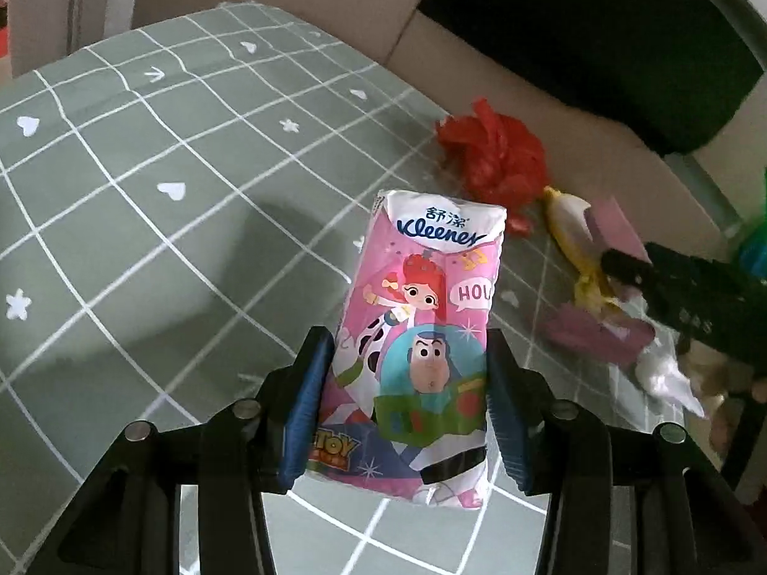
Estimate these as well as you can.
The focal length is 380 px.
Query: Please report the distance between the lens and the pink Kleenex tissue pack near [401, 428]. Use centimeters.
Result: Estimated at 9.2 cm.
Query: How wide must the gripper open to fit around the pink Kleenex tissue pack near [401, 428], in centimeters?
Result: 4.4 cm wide.
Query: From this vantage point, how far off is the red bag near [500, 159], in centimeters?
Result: It's roughly 25.9 cm from the lens.
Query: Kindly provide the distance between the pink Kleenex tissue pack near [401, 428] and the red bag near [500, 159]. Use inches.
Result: Roughly 8.2 in.
